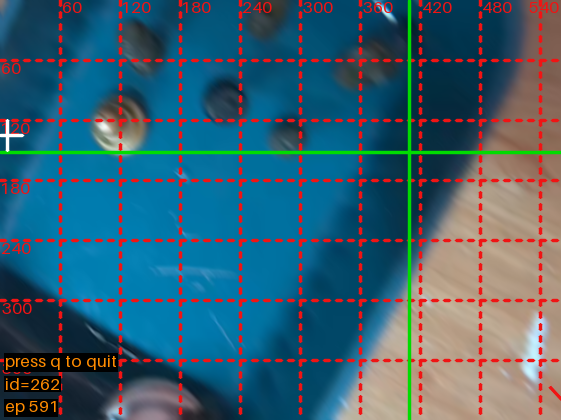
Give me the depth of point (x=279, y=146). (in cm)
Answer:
around 23.3 centimeters
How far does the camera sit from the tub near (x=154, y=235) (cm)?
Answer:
around 23.5 centimeters
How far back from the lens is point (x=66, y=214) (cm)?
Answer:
around 22.7 centimeters
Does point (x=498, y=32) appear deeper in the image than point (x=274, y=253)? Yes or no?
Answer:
no
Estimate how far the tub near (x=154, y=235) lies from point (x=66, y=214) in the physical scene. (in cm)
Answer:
around 4.5 centimeters
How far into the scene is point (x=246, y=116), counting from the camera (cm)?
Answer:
around 23.4 centimeters
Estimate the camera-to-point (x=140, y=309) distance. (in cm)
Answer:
around 23.8 centimeters
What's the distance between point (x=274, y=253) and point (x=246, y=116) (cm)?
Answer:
around 6.1 centimeters
